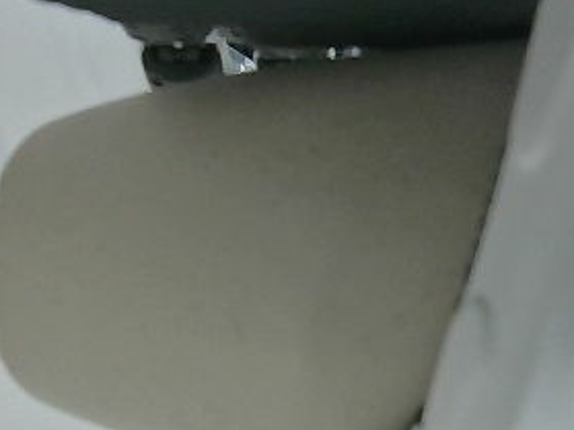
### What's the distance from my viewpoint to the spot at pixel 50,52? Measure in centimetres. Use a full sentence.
Relative to the camera, the spot at pixel 50,52 sits at a depth of 37.5 centimetres.

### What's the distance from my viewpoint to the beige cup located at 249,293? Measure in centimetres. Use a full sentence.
Relative to the camera, the beige cup located at 249,293 sits at a depth of 12.2 centimetres.

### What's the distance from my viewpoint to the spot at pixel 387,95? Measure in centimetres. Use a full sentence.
Relative to the camera, the spot at pixel 387,95 sits at a depth of 12.2 centimetres.

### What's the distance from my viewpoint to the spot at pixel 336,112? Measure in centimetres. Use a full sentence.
Relative to the camera, the spot at pixel 336,112 sits at a depth of 12.4 centimetres.

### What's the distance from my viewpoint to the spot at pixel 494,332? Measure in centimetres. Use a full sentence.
Relative to the camera, the spot at pixel 494,332 sits at a depth of 9.5 centimetres.

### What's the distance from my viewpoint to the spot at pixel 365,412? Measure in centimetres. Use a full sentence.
Relative to the camera, the spot at pixel 365,412 sits at a depth of 11.7 centimetres.

